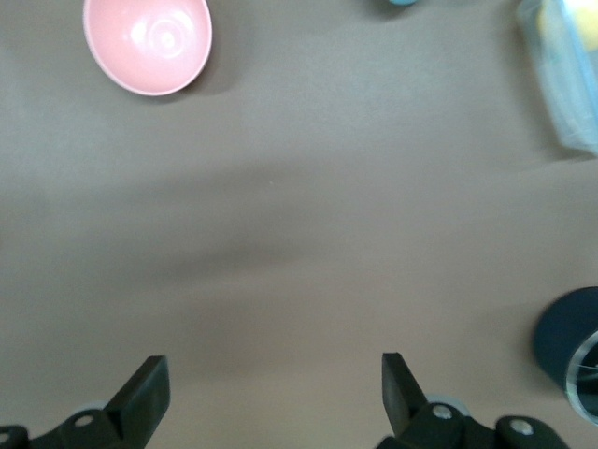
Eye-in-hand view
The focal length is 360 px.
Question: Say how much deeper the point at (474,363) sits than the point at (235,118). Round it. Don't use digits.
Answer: Nine centimetres

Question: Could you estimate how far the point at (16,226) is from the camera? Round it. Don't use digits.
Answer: Fifty centimetres

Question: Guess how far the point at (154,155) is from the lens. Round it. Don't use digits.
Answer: Forty-seven centimetres

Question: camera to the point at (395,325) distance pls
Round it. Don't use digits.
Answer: Fifty-three centimetres

